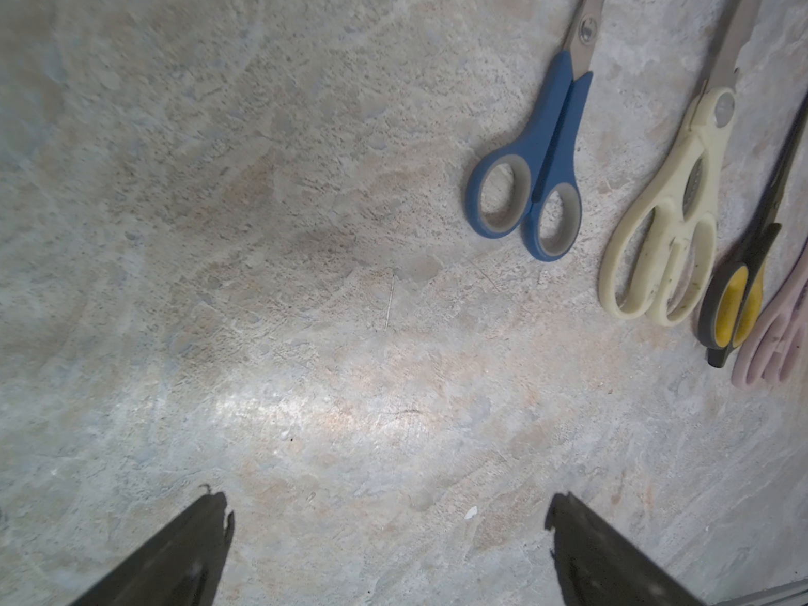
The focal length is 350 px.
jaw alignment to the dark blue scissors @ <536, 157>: Right: 2.5 inches, then up: 3.0 inches
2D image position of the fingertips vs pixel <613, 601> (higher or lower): Higher
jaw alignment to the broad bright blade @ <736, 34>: Right: 7.0 inches, then up: 5.0 inches
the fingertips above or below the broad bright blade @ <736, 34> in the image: Below
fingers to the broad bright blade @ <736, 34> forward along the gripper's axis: 6.3 inches
